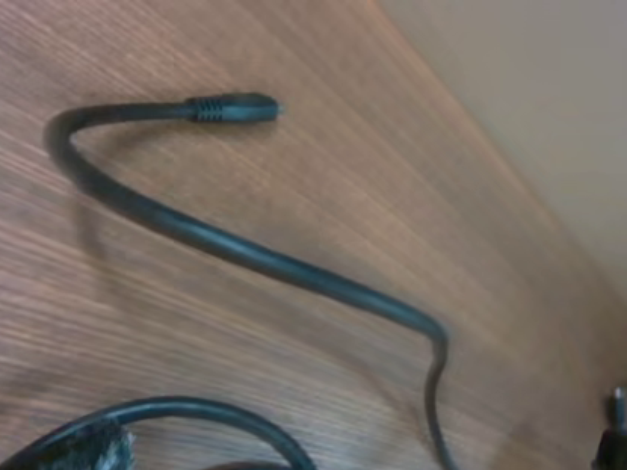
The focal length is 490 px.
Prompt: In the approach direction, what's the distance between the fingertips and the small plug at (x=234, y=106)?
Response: About 13.2 cm, forward only.

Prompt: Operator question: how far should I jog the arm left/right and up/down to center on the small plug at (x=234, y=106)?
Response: Translate 5.2 cm to the left and 4.6 cm up.

